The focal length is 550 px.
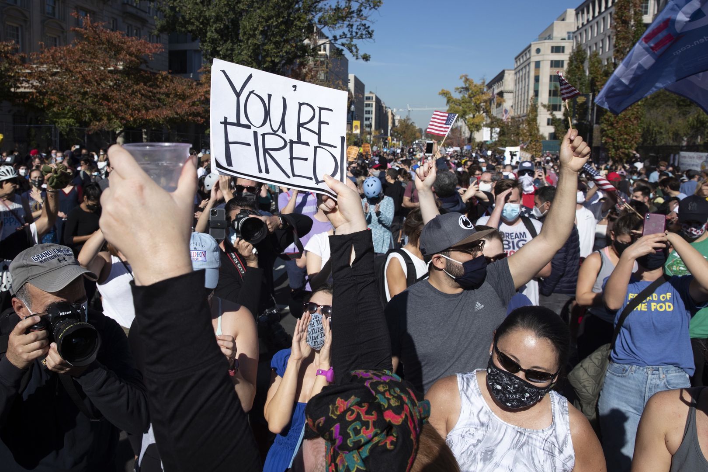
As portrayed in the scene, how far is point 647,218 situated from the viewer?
11.6 feet

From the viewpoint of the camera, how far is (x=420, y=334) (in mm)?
2822

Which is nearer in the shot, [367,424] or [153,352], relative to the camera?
[153,352]

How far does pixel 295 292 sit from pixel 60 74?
88.8 feet

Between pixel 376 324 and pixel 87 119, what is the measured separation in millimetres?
28398

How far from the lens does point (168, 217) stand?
1066 mm

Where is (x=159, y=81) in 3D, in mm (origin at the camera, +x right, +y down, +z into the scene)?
(-10199, -8111, 28844)

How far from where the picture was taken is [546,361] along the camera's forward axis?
7.29 feet

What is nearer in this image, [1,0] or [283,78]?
[283,78]

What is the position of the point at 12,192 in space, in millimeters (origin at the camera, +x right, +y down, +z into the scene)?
(-3567, -449, 5730)

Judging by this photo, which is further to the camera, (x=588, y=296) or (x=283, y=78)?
(x=588, y=296)

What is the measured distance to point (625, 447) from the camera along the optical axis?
327cm

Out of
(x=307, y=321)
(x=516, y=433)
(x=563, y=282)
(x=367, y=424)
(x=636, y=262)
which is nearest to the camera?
(x=367, y=424)

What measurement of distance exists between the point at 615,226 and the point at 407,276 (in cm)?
173

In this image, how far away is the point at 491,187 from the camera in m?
9.89

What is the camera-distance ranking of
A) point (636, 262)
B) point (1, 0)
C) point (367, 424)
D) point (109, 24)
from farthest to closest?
point (109, 24)
point (1, 0)
point (636, 262)
point (367, 424)

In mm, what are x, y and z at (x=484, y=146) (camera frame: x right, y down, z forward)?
(15419, -10615, 64938)

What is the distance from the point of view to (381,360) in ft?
6.06

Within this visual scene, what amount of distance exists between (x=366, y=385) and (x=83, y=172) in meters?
13.2

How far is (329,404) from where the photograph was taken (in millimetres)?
1395

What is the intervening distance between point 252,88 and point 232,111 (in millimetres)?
131

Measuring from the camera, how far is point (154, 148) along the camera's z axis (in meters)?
1.17

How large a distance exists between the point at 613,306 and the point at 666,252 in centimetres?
75
